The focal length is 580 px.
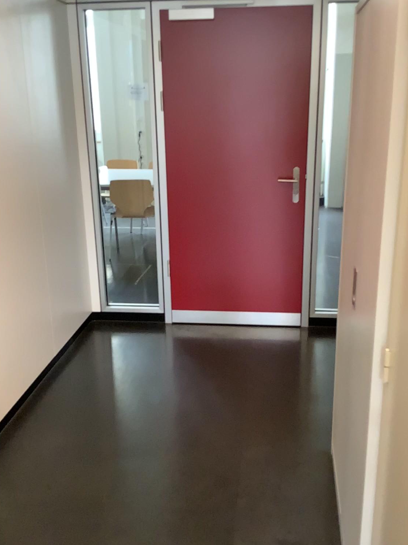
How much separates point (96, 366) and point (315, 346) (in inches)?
56.4

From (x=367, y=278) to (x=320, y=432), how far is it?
131cm

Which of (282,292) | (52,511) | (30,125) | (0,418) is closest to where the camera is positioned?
(52,511)

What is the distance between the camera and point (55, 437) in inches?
111

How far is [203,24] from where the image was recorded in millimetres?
3597

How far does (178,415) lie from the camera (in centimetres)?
301

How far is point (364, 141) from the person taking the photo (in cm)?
192

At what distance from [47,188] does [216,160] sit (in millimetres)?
1132

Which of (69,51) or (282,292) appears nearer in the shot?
(69,51)

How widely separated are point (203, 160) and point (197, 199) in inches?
10.3

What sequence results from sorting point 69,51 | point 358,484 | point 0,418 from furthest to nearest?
point 69,51 → point 0,418 → point 358,484

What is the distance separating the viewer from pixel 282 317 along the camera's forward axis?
415 cm

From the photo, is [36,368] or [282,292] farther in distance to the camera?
[282,292]

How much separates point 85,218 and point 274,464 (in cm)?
220

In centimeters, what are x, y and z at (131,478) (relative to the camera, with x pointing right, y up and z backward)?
(-31, -89, -252)

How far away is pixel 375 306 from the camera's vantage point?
4.69 feet

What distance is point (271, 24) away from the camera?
140 inches

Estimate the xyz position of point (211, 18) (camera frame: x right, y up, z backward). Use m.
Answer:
(0.05, 1.58, -3.58)

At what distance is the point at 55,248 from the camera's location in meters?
3.52

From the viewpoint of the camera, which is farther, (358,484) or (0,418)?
(0,418)

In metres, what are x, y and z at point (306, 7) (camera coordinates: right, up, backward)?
(0.63, 1.62, -3.52)

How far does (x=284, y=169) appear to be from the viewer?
3813mm

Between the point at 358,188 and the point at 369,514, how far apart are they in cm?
107
